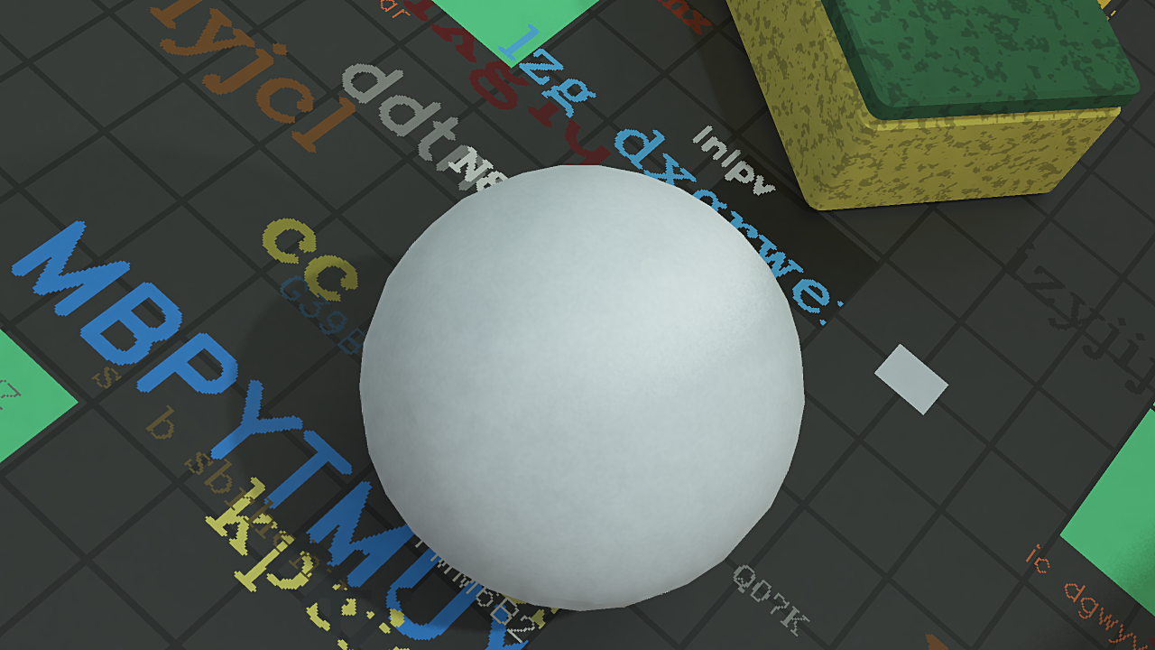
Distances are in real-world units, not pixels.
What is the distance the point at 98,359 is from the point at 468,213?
7.2 centimetres

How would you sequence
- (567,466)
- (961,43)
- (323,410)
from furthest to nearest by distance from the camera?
(961,43) > (323,410) > (567,466)

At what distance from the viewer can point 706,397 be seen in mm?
241

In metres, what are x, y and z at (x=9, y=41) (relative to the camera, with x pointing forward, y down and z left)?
(0.313, -0.050, 0.100)

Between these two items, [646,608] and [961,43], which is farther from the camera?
[961,43]

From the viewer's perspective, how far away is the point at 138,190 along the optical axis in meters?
0.304

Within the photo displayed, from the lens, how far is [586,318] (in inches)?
9.37

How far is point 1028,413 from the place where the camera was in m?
0.336

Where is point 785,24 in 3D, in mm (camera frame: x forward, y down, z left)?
(345, -58, -40)

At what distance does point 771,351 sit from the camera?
0.251 m

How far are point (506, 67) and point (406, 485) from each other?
11.6 centimetres

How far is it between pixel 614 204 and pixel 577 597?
56 millimetres

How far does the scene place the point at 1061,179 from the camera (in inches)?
14.26

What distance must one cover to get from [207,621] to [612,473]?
0.072 m

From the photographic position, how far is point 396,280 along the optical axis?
0.259 meters

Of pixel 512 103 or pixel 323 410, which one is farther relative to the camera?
pixel 512 103

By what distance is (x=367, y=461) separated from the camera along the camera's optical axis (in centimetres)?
29.0

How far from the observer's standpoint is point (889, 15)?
0.328 metres

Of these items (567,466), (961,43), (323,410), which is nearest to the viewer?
(567,466)

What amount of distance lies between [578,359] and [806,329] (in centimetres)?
10.3

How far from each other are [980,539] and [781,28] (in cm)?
10.5

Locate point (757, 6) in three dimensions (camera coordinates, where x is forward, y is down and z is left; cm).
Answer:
(35.5, -6.3, -3.6)
